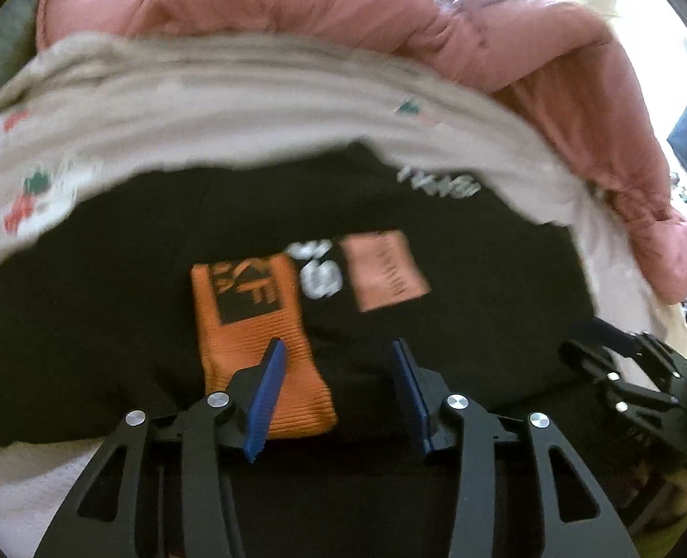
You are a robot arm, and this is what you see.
Operator: How far does the surface at (244, 185) sit from the surface at (544, 304)? Answer in a sentence.
Robot: Going straight from the surface at (544, 304) to the surface at (244, 185) covers 9.7 inches.
Operator: Judging by depth only, is the surface at (244, 185) nearer to the viewer than the surface at (97, 314)?
Robot: no
Operator: What is the depth separation between the surface at (561, 358) and the surface at (544, 304), the farther of the two? Answer in a sentence.
Robot: The depth offset of the surface at (544, 304) relative to the surface at (561, 358) is 1.9 inches.
Operator: whether the surface at (360, 89) is farther from the viewer than the surface at (361, 274)
Robot: yes
Operator: How much is the distance from the surface at (361, 274) to the surface at (97, 314)? Answer in a sentence.
Robot: The real-world distance between the surface at (361, 274) and the surface at (97, 314) is approximately 5.5 inches.
Operator: How far is it from the surface at (103, 265) over to the surface at (360, 89)? Answer in a sentence.
Robot: The distance of the surface at (103, 265) from the surface at (360, 89) is about 13.5 inches.
